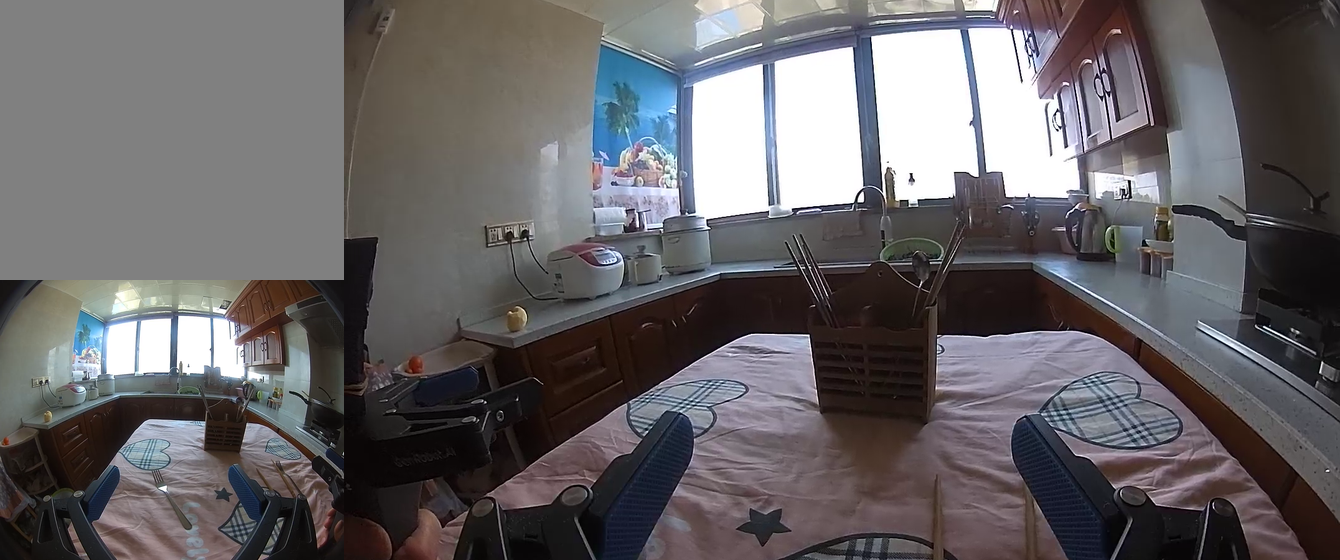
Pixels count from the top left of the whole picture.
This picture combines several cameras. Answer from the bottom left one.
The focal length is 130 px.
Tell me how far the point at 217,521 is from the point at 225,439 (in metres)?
0.325

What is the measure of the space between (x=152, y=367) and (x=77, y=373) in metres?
1.412

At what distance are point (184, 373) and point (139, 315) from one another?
144.4 centimetres

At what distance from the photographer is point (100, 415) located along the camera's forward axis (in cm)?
134.6

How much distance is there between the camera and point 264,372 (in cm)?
150.2

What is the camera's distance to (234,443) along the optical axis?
490 mm

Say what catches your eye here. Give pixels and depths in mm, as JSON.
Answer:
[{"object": "metal fork", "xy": [170, 497], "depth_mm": 293}, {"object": "wooden utensil holder", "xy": [223, 436], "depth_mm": 487}]

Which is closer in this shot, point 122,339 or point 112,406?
point 112,406

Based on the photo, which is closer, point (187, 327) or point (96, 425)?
point (96, 425)

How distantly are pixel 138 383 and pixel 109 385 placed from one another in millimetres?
583

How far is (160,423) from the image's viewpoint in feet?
2.535

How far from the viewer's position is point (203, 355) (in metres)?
2.254

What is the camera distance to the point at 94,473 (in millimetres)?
1227

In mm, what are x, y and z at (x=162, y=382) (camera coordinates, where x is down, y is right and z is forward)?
(-792, -158, 2277)

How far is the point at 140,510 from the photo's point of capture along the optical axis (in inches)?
10.04

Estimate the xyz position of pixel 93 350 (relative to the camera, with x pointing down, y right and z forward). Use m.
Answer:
(-1.335, -1.342, 1.749)

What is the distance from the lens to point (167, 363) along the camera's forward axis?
7.780ft

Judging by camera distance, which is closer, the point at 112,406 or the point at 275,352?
the point at 275,352
